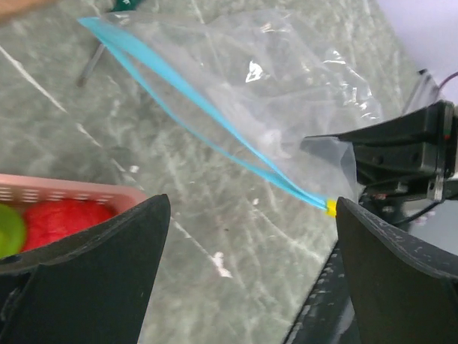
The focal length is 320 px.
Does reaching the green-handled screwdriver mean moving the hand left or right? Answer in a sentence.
It's left for the green-handled screwdriver.

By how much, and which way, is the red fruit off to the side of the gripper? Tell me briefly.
Around 129 mm to the left.

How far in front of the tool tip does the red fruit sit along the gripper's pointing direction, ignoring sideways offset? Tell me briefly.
26 mm forward.

